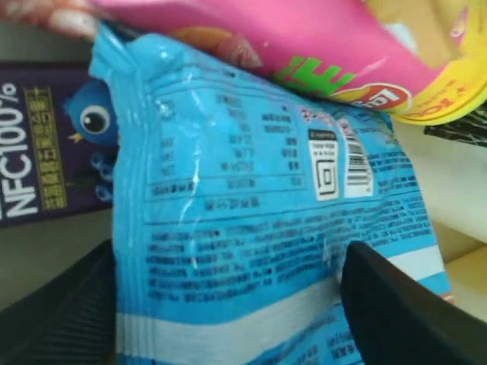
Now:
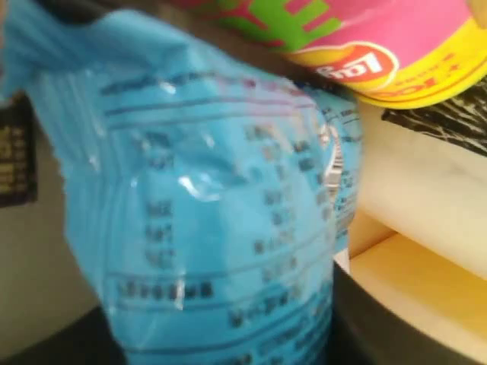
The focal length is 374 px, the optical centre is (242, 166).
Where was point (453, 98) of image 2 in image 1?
[473, 109]
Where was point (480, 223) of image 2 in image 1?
out of view
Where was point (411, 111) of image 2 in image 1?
[446, 125]
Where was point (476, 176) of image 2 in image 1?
out of view
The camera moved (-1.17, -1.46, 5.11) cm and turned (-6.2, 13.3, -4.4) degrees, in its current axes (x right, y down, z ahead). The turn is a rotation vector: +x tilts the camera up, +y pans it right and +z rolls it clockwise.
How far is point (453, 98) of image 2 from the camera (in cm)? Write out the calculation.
Same point in image 1: (473, 109)
Lens distortion: small
Corrected for the turn = (473, 109) rotated by (6.2, -13.3, 4.4) degrees = (374, 88)
Shift in x = 374 - 453 = -79 px
Pixels from centre = 374 - 242 = 132 px
Depth = (focal length * move right - pixels from centre * move ahead) / shift = (374 * (-1.17) - 132 * 5.11) / (-79) = (-437.58 - 674.52) / (-79) = -1112.1 / (-79) = 14.1 cm
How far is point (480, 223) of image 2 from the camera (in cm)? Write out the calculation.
Same point in image 1: out of view, so can't triangulate
Estimated depth ~ 14.1 cm
